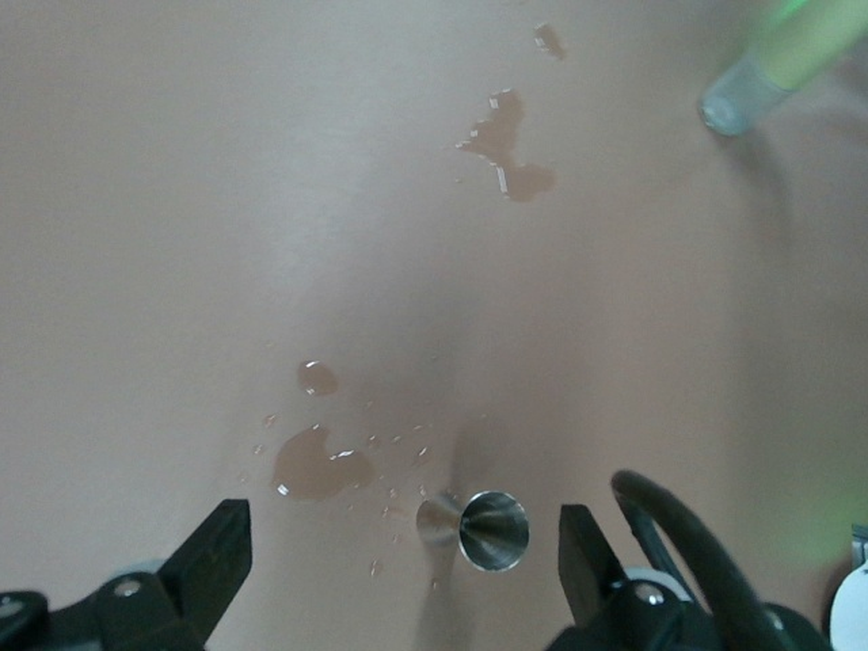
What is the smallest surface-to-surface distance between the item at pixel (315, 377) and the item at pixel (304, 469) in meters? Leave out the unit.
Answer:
0.025
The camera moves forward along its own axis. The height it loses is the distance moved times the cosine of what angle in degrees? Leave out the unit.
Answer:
24
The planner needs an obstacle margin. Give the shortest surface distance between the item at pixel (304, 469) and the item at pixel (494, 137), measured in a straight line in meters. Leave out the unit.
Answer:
0.298
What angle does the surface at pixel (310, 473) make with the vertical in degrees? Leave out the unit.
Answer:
90
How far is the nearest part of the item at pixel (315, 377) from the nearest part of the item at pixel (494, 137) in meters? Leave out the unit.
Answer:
0.260
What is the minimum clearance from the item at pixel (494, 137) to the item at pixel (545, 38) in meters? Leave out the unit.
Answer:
0.085
